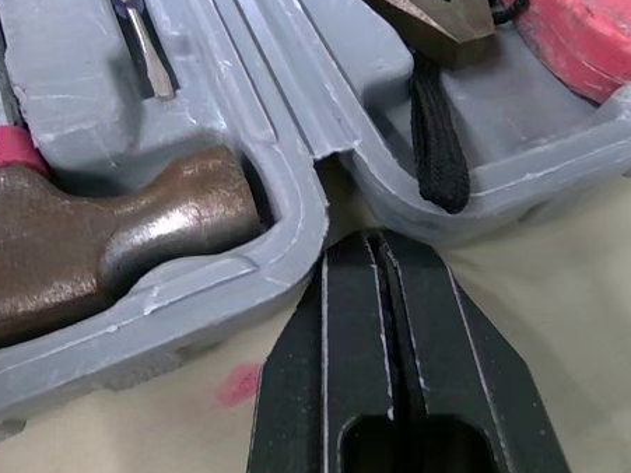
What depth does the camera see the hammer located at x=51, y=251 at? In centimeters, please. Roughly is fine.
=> 8
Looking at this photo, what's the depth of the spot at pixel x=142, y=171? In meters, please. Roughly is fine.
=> 0.10
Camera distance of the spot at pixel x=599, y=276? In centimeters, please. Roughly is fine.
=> 10
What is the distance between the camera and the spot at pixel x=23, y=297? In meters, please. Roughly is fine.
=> 0.08
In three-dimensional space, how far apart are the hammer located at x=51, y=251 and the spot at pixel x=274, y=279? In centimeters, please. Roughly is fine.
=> 3
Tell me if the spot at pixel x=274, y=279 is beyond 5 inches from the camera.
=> no
